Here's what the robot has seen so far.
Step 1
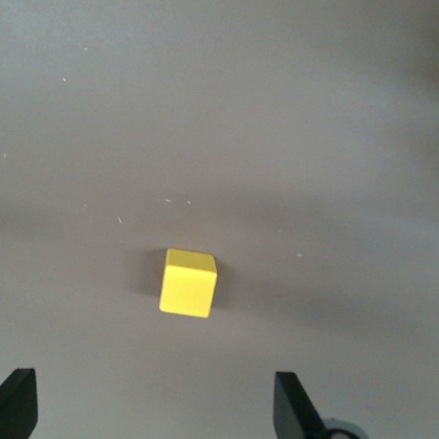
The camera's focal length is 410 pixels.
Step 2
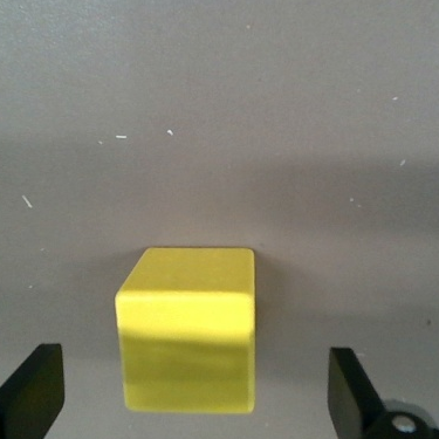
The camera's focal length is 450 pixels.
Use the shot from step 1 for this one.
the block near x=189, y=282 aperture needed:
5.2 cm
